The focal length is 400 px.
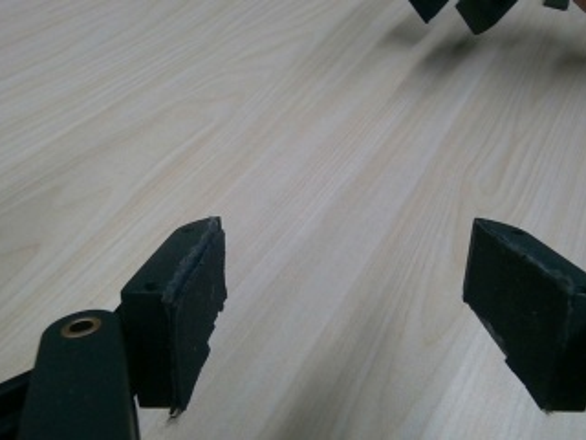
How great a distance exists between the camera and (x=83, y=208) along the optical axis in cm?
20.1

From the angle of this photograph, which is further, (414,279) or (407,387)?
(414,279)

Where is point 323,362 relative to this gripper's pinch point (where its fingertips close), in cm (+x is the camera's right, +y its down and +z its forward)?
(-0.3, 4.8, 4.2)

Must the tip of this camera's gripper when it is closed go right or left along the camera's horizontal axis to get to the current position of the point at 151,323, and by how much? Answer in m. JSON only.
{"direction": "left", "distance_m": 0.039}

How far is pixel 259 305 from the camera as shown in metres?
0.170

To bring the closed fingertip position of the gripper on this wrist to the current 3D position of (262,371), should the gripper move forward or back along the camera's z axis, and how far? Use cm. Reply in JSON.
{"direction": "forward", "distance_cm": 4.0}

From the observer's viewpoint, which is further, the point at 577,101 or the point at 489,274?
the point at 577,101

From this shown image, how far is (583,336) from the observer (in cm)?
6.5

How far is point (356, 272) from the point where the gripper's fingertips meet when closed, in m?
0.070

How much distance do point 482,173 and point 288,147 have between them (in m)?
0.110

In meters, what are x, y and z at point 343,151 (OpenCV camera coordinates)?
(0.029, -0.039, 0.228)

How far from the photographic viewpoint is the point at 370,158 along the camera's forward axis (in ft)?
0.736

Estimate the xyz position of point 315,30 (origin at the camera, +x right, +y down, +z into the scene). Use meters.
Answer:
(0.018, -0.149, 0.312)

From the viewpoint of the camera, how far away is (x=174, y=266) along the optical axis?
77 millimetres

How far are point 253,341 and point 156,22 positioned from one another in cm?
27.1

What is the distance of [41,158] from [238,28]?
6.89 inches

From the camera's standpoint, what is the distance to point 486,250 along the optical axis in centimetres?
9.0

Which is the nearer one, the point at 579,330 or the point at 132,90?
the point at 579,330

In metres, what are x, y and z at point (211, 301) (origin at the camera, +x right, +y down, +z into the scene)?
(-0.018, 0.018, 0.090)

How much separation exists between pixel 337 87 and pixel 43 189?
0.184m

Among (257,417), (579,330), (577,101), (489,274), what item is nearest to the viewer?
(579,330)

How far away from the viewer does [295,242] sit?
0.620 ft

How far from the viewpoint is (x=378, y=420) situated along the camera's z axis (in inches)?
5.58

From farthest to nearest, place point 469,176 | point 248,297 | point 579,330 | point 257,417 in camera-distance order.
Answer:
point 469,176, point 248,297, point 257,417, point 579,330

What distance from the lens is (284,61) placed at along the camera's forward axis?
0.284 m

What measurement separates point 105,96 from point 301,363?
20.8cm

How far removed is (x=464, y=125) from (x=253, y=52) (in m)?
0.157
